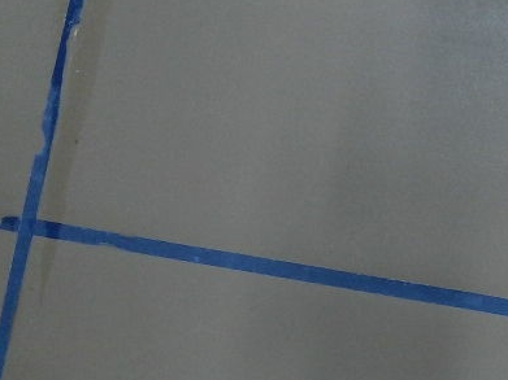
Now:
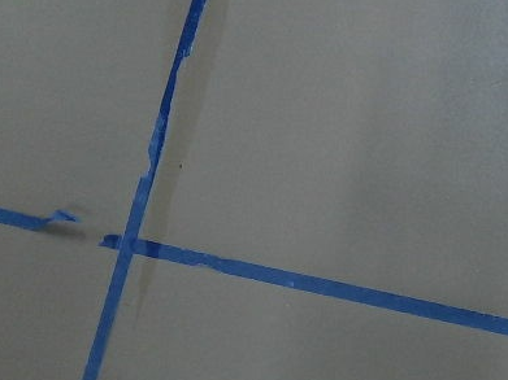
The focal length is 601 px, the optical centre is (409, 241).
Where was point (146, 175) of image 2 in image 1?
[41, 152]
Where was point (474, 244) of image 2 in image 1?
[383, 209]
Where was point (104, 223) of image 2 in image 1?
[0, 205]
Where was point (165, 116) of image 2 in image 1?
[57, 88]
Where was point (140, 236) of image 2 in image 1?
[39, 217]
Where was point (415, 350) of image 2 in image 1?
[326, 321]
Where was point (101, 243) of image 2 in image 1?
out of view
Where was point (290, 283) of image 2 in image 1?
[196, 258]
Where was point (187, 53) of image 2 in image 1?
[77, 21]
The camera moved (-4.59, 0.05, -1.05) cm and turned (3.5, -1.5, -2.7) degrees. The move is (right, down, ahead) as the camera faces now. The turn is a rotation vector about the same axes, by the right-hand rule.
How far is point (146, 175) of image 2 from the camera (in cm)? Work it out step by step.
Same point in image 1: (41, 152)
Lens distortion: small
With the camera's turn undone = (41, 152) rotated by (-3.5, 1.5, 2.7) degrees = (69, 174)
Parallax in x = 69 − 146 = -77 px
Pixels from centre = 69 − 409 = -340 px
Depth = (focal length × move right − pixels from centre × move ahead) / parallax = (601 × (-4.59) − (-340) × (-1.05)) / (-77) = (-2758.59 − 357) / (-77) = -3115.59 / (-77) = 40.5 cm
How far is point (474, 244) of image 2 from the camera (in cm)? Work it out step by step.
Same point in image 1: (383, 209)
Lens distortion: small
With the camera's turn undone = (383, 209) rotated by (-3.5, 1.5, 2.7) degrees = (399, 245)
Parallax in x = 399 − 474 = -75 px
Pixels from centre = 399 − 409 = -10 px
Depth = (focal length × move right − pixels from centre × move ahead) / parallax = (601 × (-4.59) − (-10) × (-1.05)) / (-75) = (-2758.59 − 10.5) / (-75) = -2769.09 / (-75) = 36.9 cm
